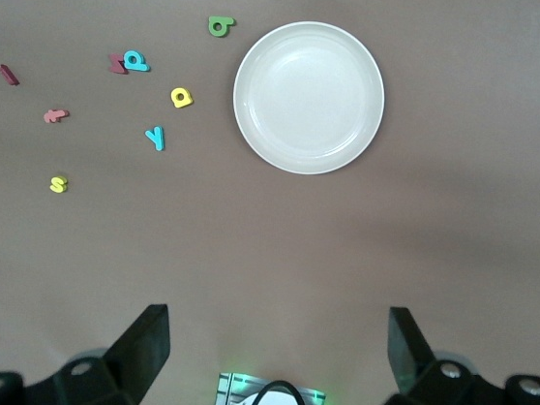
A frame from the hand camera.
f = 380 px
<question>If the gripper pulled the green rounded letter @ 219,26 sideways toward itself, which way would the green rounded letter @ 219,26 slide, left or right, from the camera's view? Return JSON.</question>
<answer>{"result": "right"}</answer>
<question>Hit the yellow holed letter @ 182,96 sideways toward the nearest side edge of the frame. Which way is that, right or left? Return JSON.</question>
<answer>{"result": "left"}</answer>
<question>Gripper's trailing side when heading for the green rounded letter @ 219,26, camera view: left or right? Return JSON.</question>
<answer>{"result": "right"}</answer>
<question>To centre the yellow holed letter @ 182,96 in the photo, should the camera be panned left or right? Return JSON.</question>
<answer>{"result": "left"}</answer>
